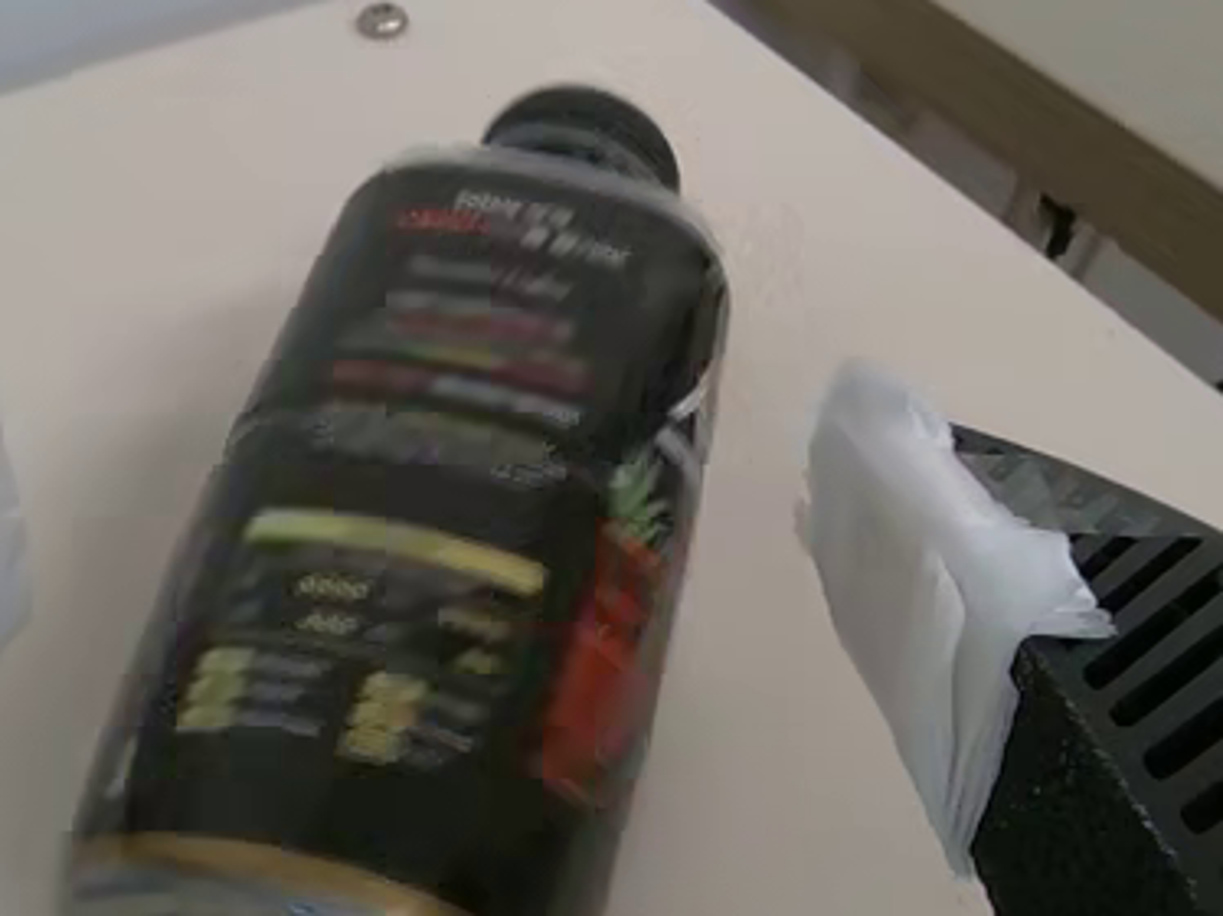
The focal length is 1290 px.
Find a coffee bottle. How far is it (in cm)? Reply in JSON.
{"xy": [397, 567], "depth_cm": 14.2}
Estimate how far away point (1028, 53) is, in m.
0.340
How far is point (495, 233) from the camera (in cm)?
17.9
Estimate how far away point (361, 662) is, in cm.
13.5
